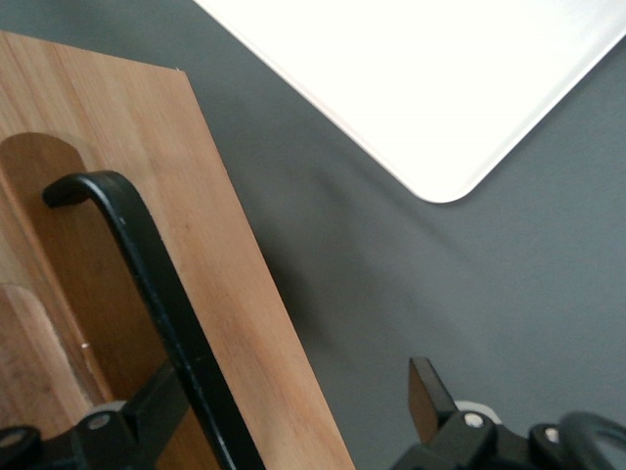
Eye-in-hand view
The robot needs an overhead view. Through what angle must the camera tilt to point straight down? 29 degrees
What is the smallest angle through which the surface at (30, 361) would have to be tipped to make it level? 43 degrees
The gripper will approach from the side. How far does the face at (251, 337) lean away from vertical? 1 degree
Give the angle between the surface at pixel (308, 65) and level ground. 1 degree
